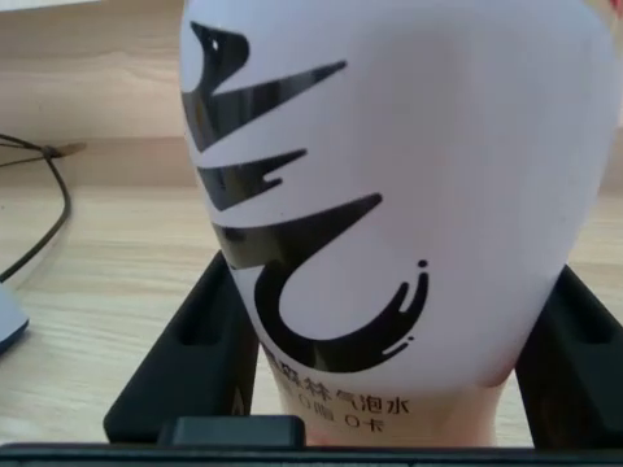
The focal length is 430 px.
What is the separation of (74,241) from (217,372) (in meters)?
0.332

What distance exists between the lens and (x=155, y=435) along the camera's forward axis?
2.60 inches

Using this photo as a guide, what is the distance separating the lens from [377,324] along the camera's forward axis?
0.222 feet

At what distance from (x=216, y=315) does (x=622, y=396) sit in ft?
0.250

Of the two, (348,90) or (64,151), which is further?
(64,151)

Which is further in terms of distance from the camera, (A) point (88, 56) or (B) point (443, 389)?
(A) point (88, 56)

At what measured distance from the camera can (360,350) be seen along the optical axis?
7.1 centimetres

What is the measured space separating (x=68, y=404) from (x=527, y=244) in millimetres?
237

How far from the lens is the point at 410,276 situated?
0.206ft

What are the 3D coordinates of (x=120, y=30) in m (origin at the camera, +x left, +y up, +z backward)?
(0.210, 0.224, -0.483)

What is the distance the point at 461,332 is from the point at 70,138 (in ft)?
2.131

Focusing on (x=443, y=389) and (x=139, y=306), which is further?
(x=139, y=306)

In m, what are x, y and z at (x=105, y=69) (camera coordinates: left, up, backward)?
(0.241, 0.193, -0.517)

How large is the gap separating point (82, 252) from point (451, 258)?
34.4cm

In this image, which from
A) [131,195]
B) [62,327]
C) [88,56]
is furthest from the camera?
[88,56]

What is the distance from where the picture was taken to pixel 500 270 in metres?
0.065

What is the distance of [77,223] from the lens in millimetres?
384

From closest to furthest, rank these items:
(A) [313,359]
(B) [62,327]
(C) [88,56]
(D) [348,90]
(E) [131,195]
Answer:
(D) [348,90]
(A) [313,359]
(B) [62,327]
(E) [131,195]
(C) [88,56]

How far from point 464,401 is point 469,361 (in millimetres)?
12

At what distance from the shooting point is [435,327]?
0.222 feet

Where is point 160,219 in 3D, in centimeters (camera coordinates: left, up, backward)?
(12.5, 1.1, -36.3)

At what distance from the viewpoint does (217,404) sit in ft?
0.234

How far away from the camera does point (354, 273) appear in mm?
64
